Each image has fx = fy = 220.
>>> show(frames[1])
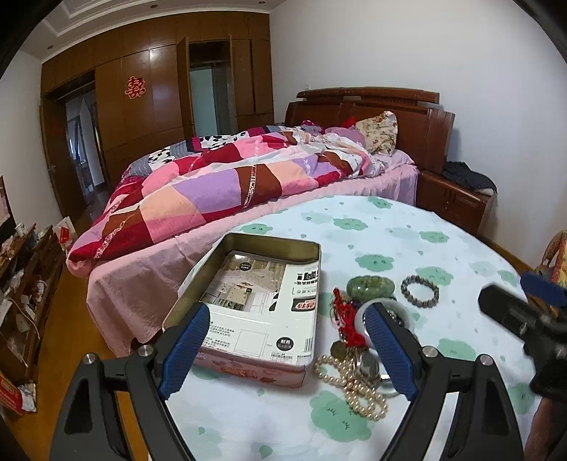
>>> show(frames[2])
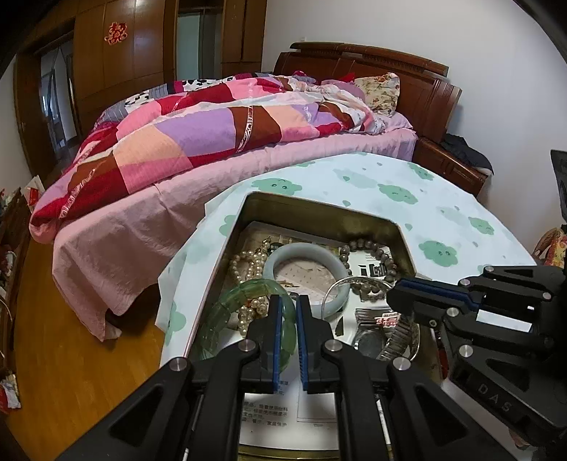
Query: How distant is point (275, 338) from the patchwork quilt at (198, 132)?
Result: 0.689 meters
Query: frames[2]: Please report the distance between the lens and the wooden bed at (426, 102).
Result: 1.126 meters
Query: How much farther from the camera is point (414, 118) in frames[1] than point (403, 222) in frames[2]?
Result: 1.046 meters
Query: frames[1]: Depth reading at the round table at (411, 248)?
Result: 0.361 meters
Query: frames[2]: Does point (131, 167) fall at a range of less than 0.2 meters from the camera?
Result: nope
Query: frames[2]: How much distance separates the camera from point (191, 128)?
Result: 0.609 meters
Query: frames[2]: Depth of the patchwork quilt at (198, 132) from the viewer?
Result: 0.613 meters
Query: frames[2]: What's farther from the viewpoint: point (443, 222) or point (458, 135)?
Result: point (458, 135)
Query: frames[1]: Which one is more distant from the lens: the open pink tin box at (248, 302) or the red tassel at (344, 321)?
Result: the open pink tin box
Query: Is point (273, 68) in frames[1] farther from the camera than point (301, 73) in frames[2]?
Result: yep
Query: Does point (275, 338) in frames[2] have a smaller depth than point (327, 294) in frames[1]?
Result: yep
